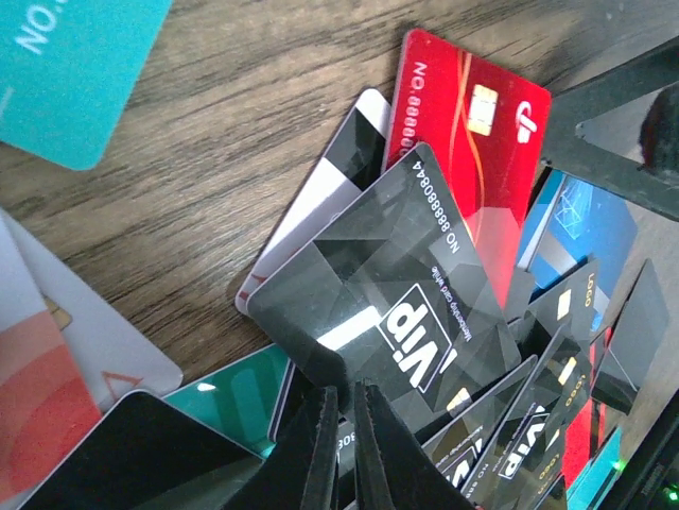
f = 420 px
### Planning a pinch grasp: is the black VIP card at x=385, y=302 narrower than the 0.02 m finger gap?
No

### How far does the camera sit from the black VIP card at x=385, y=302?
0.096 m

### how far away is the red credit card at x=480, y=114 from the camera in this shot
0.102 m

